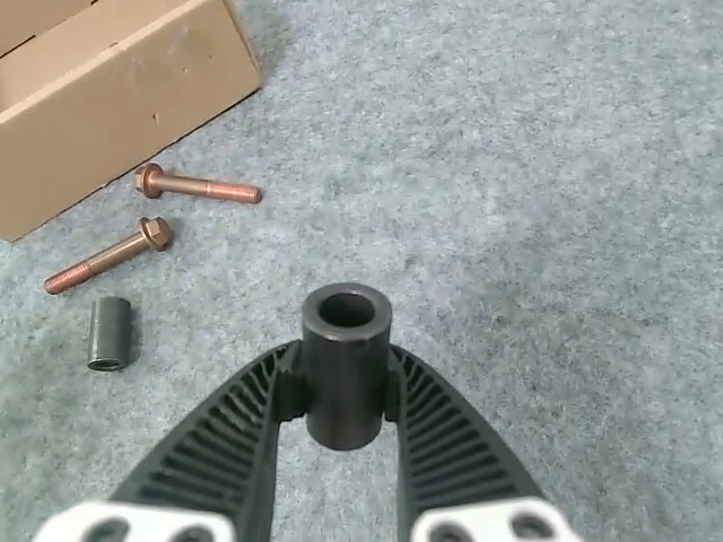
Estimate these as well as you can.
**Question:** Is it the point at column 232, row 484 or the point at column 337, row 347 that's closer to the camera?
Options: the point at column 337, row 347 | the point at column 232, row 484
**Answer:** the point at column 232, row 484

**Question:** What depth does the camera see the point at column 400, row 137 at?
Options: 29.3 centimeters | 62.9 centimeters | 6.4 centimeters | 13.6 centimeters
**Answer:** 29.3 centimeters

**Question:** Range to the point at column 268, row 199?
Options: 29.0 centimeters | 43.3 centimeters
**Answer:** 29.0 centimeters

